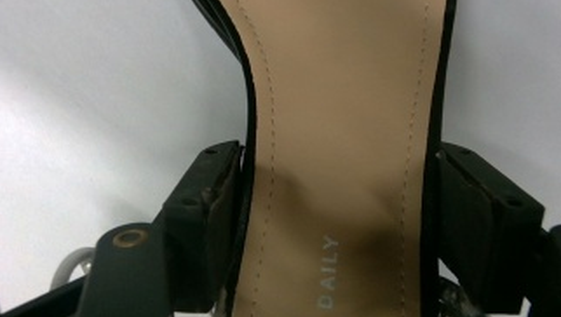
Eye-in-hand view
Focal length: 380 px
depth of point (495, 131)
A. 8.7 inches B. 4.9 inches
B
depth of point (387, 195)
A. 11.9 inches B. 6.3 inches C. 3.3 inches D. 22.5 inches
C
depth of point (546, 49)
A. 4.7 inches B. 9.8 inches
A
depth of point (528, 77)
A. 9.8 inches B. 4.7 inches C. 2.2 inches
B
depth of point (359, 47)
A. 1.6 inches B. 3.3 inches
B
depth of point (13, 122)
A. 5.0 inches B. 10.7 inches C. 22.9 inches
A
